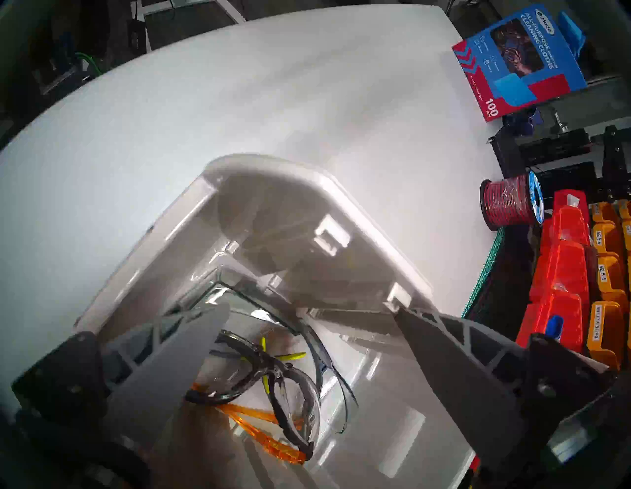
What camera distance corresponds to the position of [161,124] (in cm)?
16.5

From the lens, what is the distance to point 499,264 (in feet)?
1.330

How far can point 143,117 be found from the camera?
159 millimetres

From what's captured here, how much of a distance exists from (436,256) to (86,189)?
0.370 meters

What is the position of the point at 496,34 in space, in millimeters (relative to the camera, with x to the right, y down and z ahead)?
(358, -403, 338)

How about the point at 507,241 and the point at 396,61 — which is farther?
the point at 507,241

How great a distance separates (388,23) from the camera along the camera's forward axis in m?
0.324

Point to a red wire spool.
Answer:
(508, 204)

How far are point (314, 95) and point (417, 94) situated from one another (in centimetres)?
19.6

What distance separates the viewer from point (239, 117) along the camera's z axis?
7.72 inches

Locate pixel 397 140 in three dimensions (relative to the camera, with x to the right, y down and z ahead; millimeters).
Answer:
(109, -131, 294)

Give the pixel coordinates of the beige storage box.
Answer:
(339, 192)

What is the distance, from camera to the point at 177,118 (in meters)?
0.171

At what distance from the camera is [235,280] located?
0.180 m

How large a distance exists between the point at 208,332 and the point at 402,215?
255mm

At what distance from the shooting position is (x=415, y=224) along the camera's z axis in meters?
0.295

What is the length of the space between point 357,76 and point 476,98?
1.175 ft

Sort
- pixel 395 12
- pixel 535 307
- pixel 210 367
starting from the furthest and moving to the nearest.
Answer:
pixel 395 12 → pixel 535 307 → pixel 210 367

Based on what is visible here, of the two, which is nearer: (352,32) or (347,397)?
(347,397)
